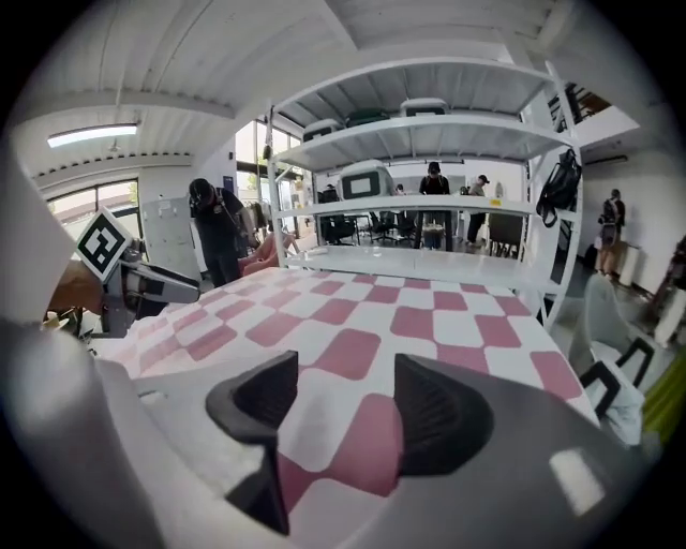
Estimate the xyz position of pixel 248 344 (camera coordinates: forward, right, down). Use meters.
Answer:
(0.221, -0.149, 0.109)

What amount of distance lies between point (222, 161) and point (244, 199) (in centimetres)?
132.5

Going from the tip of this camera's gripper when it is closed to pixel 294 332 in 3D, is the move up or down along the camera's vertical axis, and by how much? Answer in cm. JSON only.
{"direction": "down", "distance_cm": 4.1}

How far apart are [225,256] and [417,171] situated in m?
6.42

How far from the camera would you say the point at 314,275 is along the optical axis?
51.3 cm

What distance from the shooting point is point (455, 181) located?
505.3cm

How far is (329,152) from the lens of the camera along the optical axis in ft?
3.32

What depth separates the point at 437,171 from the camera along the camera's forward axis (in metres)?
2.07

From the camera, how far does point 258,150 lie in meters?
4.20

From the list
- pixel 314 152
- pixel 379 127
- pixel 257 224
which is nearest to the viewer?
pixel 379 127

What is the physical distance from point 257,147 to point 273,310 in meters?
6.31

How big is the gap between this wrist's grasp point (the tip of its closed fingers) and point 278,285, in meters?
0.38

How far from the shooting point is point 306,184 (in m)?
1.01

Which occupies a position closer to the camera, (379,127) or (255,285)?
(255,285)

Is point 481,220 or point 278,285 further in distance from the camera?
point 481,220

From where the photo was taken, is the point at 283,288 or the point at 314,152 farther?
the point at 314,152

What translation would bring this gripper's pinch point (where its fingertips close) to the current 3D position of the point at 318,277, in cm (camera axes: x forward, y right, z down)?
(38.6, -6.7, -4.7)

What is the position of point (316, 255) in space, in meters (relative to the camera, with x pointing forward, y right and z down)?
(1.283, -0.212, -0.156)

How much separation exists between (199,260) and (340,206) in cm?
373.9

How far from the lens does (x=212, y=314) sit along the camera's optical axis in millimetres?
303

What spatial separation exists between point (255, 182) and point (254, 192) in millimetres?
336

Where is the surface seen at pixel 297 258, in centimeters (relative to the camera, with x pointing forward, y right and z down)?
(122.6, -35.5, -12.6)

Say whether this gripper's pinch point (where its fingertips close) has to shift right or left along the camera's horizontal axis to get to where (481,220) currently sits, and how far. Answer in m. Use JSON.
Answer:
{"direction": "right", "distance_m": 3.203}

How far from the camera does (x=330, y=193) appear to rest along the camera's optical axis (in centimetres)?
271.6

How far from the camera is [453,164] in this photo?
4.97 m

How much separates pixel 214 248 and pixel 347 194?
141.6 cm

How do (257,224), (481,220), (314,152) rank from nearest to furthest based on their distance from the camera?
1. (314,152)
2. (481,220)
3. (257,224)
